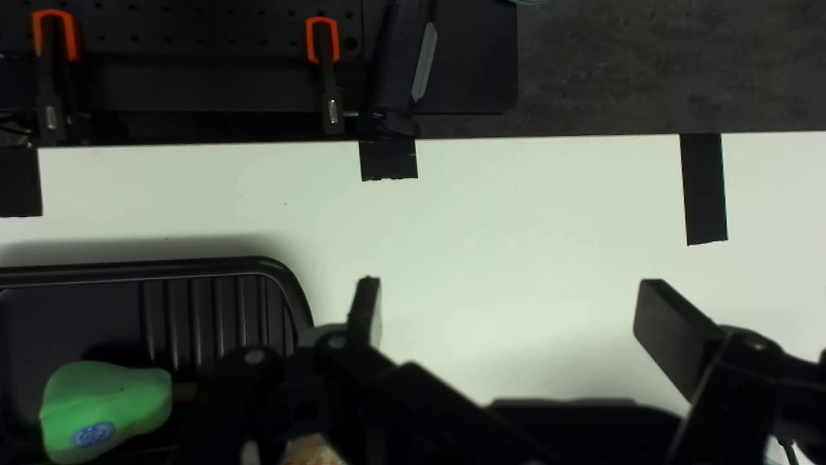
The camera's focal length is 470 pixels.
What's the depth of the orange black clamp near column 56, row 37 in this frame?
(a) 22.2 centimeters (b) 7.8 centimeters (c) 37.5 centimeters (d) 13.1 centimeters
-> (c) 37.5 centimeters
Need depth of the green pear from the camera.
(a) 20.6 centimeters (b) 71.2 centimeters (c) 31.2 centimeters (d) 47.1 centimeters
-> (c) 31.2 centimeters
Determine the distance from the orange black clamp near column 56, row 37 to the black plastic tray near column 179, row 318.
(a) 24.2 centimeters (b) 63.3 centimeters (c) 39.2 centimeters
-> (a) 24.2 centimeters
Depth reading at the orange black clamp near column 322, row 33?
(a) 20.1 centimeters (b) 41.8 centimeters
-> (b) 41.8 centimeters
